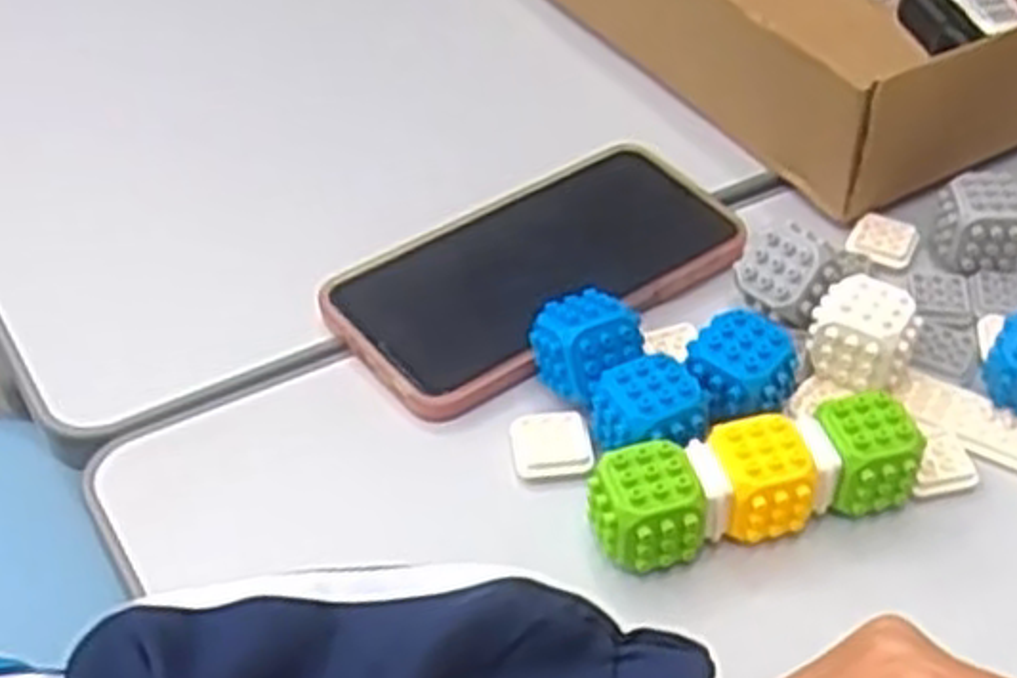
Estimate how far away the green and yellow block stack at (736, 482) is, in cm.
42.2
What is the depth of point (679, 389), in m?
0.424
